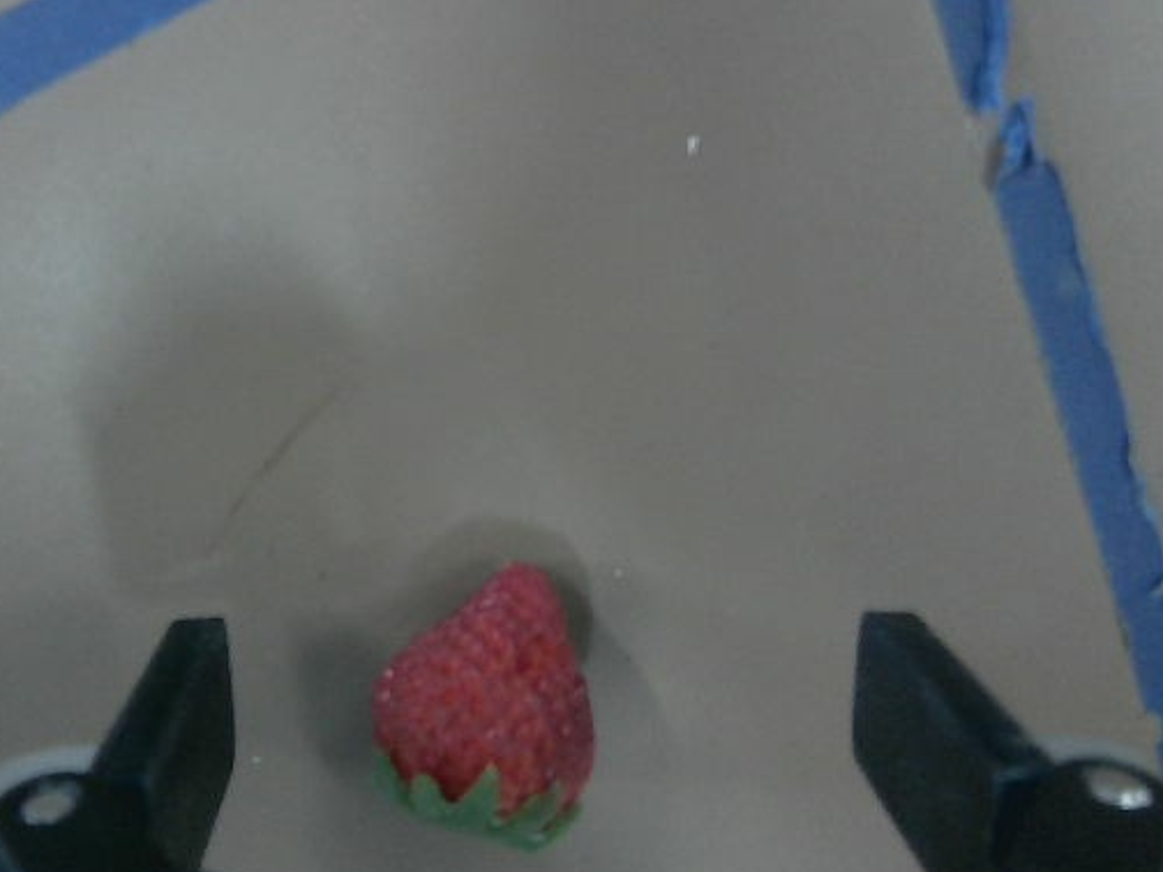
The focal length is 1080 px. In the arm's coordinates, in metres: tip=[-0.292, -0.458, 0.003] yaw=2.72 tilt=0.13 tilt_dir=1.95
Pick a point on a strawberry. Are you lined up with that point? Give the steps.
Strawberry: at (483, 723)
Where the gripper would land: (542, 645)
Offset right in the picture ≈ -0.011 m
Offset up in the picture ≈ 0.000 m
Picture right, in the arm's axes = (cos(yaw), sin(yaw)) = (cos(2.72), sin(2.72)) = (-0.912, 0.409)
Picture up, in the arm's axes = (-sin(yaw), cos(yaw)) = (-0.409, -0.912)
Move = offset right × picture right + offset up × picture up = -0.011 × (-0.912, 0.409) + 0.000 × (-0.409, -0.912) = (0.010, -0.004) m
New position = tip + move = (-0.292, -0.458) + (0.010, -0.004) = (-0.282, -0.462) m
Length of the move = √(0.010² + (-0.004)²) = 0.011 m
Lined up (within 0.02 m)? 0.011 < 0.02, so yes
